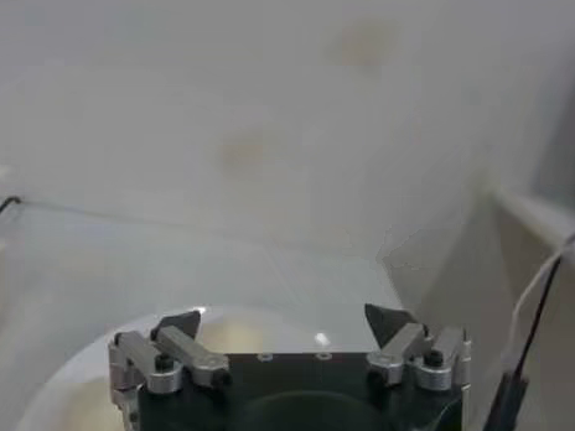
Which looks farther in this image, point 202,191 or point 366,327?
point 202,191

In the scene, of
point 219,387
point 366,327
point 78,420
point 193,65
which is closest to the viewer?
point 219,387

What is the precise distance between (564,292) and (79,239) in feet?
2.643

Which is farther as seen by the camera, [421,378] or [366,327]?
[366,327]

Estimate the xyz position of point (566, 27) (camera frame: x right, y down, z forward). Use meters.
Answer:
(0.382, -0.257, 0.579)

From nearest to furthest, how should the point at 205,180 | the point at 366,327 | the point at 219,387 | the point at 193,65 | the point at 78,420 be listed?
the point at 219,387 → the point at 78,420 → the point at 366,327 → the point at 193,65 → the point at 205,180

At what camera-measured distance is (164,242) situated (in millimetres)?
627

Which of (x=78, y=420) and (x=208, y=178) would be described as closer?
(x=78, y=420)

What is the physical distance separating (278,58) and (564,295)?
0.628m

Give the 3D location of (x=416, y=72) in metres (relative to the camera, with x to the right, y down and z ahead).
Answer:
(0.184, -0.204, 0.593)

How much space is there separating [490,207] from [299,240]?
1.026 ft

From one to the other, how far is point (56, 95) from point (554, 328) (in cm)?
92.5

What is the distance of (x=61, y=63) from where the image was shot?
57.6cm

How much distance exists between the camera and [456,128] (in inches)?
24.61

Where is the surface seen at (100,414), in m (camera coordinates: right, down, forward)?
(-0.156, 0.166, 0.328)

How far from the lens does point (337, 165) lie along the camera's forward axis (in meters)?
0.641

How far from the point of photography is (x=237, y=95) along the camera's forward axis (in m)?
0.598

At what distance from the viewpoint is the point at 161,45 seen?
56.9 cm

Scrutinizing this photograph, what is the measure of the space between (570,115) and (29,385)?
0.769m

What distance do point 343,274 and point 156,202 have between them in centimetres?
32.1

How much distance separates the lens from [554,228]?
52.2 centimetres

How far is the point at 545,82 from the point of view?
0.605m

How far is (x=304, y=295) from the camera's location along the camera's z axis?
564mm
